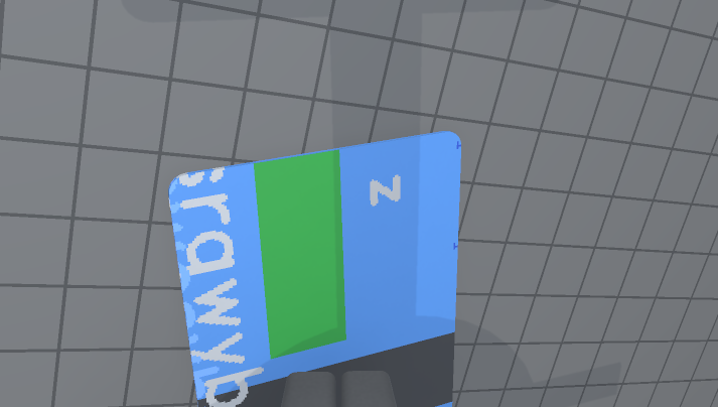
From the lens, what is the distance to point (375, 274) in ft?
0.444

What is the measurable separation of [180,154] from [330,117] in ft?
0.085

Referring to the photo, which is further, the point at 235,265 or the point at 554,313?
the point at 554,313

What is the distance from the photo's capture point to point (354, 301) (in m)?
0.136

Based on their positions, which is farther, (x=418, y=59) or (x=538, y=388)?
(x=538, y=388)

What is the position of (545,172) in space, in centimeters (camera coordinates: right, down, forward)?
(3.7, -0.6, 14.3)

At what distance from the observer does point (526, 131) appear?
13.8 centimetres

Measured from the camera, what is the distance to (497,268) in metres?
0.148

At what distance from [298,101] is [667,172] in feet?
0.287

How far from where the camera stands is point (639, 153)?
15.2cm

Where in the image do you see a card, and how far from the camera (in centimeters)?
(321,277), 13.1 centimeters

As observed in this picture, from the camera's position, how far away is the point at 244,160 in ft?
0.384

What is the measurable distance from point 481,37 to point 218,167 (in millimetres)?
52

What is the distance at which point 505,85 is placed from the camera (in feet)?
0.433

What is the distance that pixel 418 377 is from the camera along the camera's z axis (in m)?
0.149

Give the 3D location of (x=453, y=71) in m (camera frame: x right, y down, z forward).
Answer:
(0.017, -0.024, 0.126)
